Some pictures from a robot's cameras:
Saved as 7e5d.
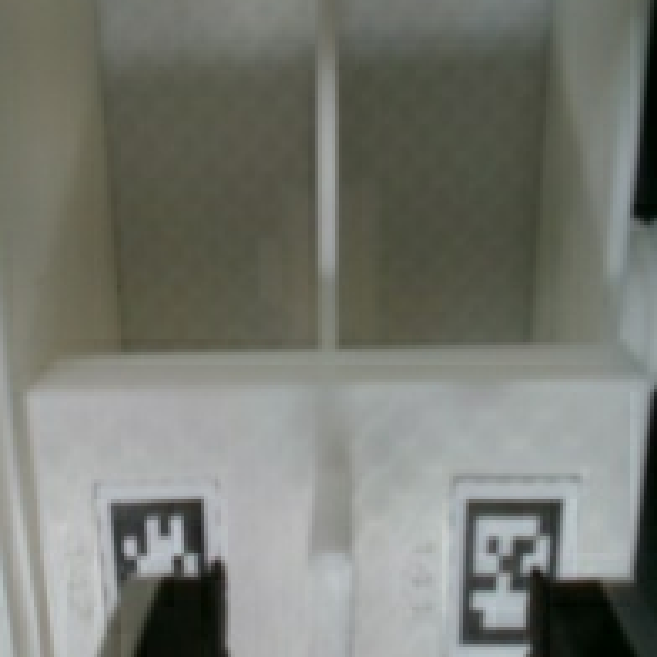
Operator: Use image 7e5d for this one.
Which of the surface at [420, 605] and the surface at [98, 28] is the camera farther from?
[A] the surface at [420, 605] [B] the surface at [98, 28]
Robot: B
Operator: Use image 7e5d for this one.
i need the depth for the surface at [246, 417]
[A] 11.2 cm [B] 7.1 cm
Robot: A
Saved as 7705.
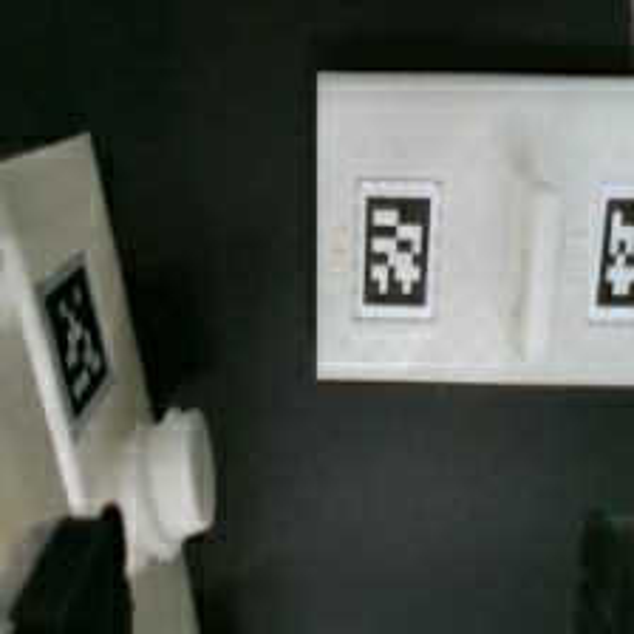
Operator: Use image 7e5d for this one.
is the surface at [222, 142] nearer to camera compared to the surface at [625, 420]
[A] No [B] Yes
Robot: A
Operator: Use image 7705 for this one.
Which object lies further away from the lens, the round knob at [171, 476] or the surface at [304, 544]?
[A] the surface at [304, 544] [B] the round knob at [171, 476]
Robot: A
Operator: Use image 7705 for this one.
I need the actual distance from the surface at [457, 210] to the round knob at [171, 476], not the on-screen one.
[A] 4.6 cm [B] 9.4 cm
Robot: B
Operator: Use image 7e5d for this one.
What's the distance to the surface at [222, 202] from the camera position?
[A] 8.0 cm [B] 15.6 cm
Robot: B
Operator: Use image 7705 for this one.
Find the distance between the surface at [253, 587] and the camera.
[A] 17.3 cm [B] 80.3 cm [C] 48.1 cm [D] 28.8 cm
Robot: A
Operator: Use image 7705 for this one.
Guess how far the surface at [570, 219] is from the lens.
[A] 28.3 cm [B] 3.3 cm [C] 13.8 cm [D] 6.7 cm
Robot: C
